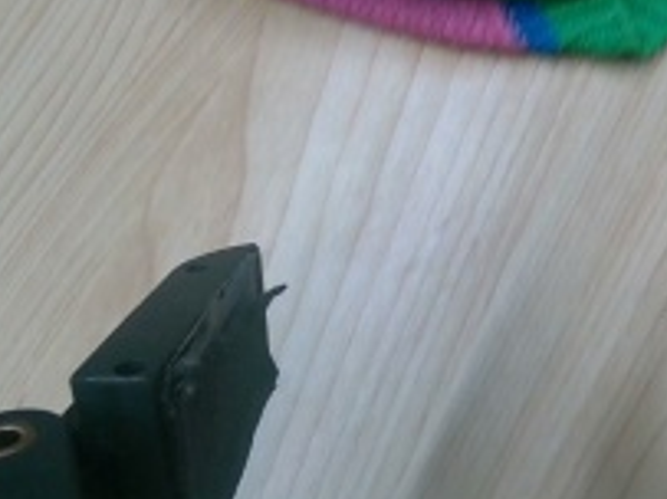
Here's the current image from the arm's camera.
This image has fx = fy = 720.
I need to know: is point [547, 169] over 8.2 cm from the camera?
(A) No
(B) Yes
B
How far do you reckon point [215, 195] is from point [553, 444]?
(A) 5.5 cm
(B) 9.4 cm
B
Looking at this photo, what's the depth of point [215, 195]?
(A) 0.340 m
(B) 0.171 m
B
